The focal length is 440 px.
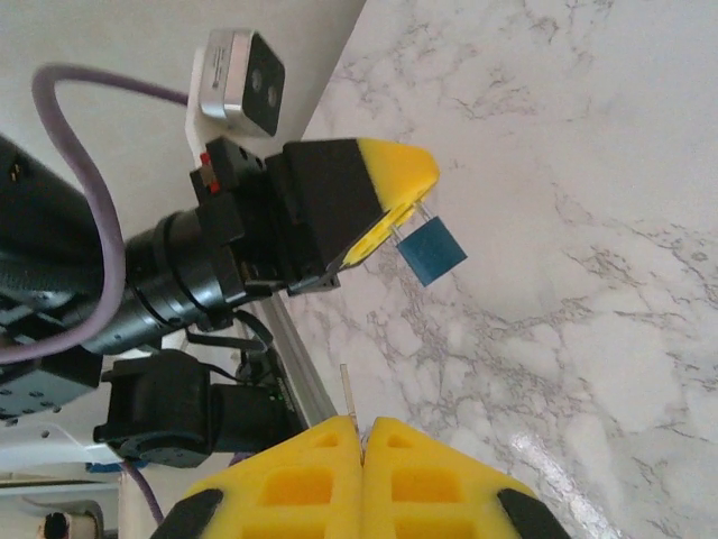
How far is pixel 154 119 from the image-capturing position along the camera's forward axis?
0.531 metres

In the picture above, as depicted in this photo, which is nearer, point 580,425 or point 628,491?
point 628,491

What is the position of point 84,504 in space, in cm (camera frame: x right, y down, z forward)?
(-100.8, 85.1, 160.9)

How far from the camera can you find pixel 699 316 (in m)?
0.184

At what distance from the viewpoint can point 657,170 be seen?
210mm

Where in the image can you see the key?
(347, 391)

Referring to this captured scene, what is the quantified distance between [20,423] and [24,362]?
0.137 meters

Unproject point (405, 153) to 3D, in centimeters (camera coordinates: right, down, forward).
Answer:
(2.1, -5.4, 20.0)

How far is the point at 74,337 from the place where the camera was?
20.0 centimetres

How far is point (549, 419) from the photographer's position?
0.738 ft

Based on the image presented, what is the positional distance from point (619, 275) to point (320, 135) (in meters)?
0.375

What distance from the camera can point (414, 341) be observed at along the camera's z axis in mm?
313

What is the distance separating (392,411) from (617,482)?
0.152m

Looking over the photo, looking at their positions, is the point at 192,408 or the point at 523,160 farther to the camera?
the point at 192,408

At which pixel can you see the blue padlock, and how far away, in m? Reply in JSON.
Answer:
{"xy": [432, 249], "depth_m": 0.204}

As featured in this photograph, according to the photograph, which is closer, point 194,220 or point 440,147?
point 194,220

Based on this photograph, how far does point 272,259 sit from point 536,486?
0.174 m

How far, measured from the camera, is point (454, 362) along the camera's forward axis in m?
0.281

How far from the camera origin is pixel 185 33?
0.498m
